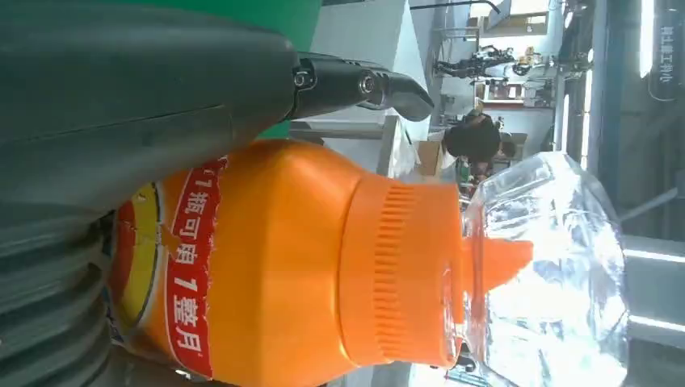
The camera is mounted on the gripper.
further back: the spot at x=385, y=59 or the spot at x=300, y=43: The spot at x=385, y=59
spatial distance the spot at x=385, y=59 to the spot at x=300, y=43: 0.71 metres
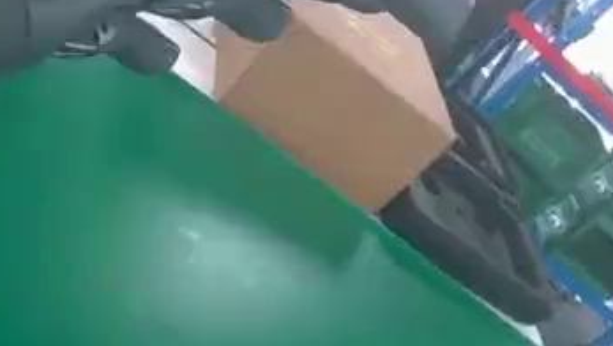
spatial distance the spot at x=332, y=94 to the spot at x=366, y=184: 0.10 metres
